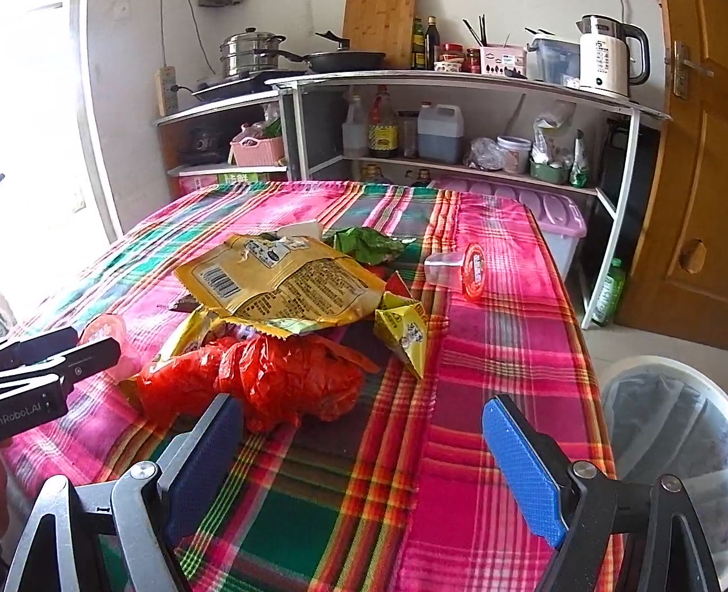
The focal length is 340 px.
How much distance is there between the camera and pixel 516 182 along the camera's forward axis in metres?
1.12

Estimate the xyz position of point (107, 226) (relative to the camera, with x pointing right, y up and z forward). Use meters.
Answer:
(-1.107, 0.315, 1.163)

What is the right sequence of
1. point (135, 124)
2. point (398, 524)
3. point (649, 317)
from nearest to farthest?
1. point (398, 524)
2. point (649, 317)
3. point (135, 124)

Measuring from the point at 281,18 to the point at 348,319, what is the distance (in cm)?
166.7

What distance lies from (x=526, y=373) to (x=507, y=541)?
112 mm

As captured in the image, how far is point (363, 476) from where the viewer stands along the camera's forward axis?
14.9 centimetres

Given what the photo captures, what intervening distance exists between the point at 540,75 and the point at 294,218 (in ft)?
3.14

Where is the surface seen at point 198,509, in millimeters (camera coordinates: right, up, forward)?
(-43, -55, 69)

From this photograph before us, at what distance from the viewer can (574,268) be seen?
1193 millimetres

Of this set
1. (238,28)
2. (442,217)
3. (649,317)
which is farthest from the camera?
(238,28)

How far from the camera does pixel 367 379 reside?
204 mm

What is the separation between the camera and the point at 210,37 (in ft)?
3.93

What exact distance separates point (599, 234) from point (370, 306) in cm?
115.0

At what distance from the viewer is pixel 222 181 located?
129.7 cm

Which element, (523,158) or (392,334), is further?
(523,158)

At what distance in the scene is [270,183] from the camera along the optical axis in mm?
561

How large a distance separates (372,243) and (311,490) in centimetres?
21.9

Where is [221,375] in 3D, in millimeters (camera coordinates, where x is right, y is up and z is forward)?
(-70, -39, 155)

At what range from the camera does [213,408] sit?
0.10 m

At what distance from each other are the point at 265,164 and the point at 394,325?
3.564 feet

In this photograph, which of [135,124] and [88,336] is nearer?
[88,336]

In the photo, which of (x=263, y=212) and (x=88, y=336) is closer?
(x=88, y=336)

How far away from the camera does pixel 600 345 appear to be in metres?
0.90
